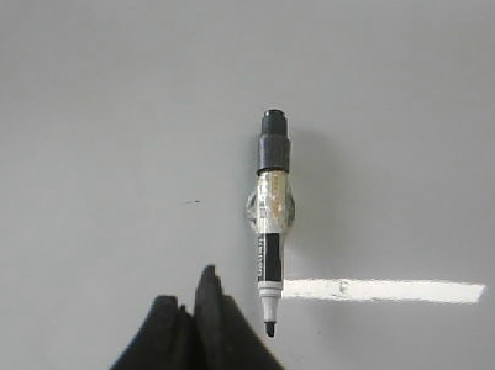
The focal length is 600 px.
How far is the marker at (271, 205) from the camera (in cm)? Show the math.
Actual size ≈ 13.6 cm
Edges: (271, 110), (271, 336)
Size in pixels = 336 − 110 = 226 px
Distance from the camera = focal length × actual size / size in pixels = 600 × 13.6 / 226 = 36.1 cm
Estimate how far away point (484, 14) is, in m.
0.403
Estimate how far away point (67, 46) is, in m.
0.408
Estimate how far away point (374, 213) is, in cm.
37.8
